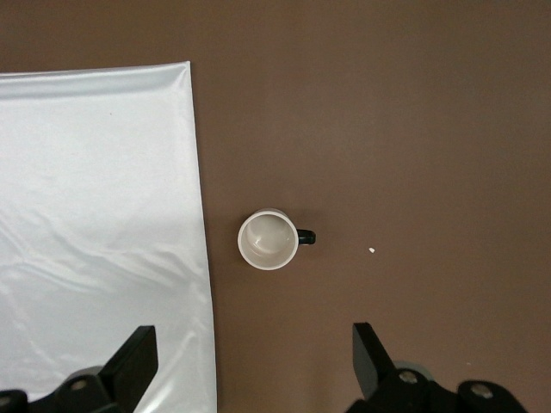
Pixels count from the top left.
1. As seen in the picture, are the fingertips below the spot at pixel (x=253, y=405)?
No
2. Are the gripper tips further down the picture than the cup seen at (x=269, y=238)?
Yes
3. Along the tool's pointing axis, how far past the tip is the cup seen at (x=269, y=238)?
Around 442mm
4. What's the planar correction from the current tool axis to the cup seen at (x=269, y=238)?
Left: 1mm, down: 48mm
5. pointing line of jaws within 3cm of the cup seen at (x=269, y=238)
No
